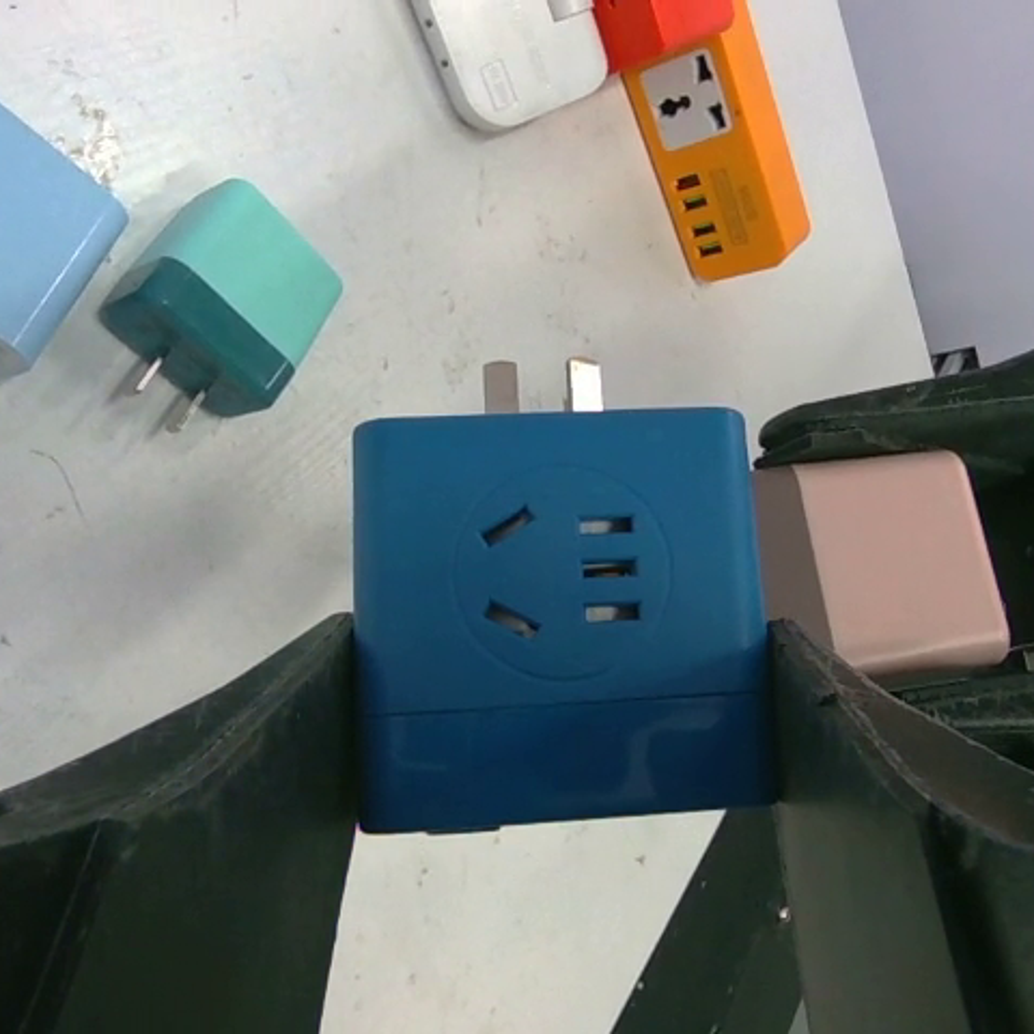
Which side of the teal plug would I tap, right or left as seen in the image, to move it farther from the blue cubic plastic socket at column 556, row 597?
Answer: right
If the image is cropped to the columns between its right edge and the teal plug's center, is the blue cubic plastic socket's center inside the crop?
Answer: yes
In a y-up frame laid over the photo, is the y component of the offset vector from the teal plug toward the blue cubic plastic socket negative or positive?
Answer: negative
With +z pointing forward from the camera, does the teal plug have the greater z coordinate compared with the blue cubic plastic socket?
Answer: yes
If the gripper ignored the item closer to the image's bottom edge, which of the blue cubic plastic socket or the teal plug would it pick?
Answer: the teal plug
